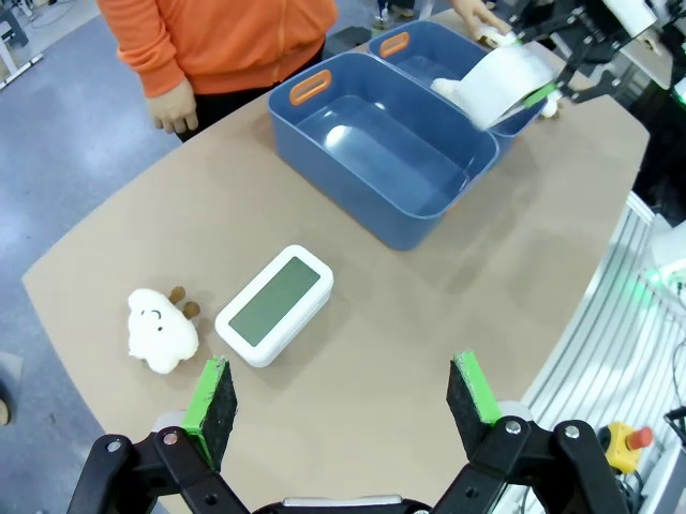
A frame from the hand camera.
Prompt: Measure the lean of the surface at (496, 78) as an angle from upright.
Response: 31°

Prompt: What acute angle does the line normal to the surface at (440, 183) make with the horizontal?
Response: 89°

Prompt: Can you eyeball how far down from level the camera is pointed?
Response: 63°

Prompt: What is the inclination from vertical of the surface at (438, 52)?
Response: 7°

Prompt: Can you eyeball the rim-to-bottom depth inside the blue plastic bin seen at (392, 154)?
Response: 84 millimetres

